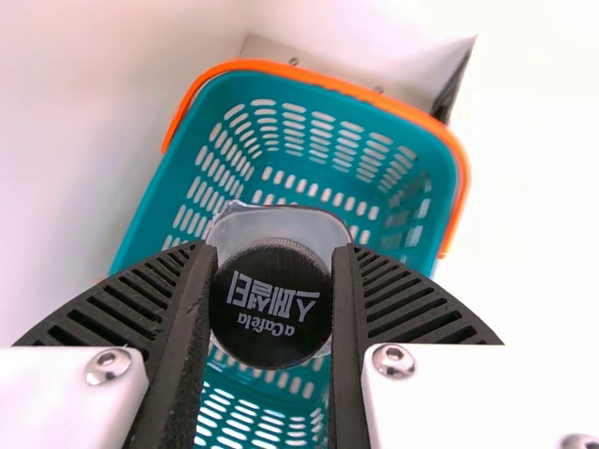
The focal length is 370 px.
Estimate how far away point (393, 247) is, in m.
0.420
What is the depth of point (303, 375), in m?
0.488
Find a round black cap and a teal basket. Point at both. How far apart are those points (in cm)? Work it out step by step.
Round black cap: pixel (271, 290), depth ≈ 10.9 cm
Teal basket: pixel (260, 137), depth ≈ 47.7 cm
Gap in the image plane ≈ 13.4 cm
Depth gap = 47.7 - 10.9 = 36.8 cm
Straight-line distance = √(gap in the image plane² + depth gap²) = √(13.4² + 36.8²) = 39.2 cm
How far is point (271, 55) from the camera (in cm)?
56.3
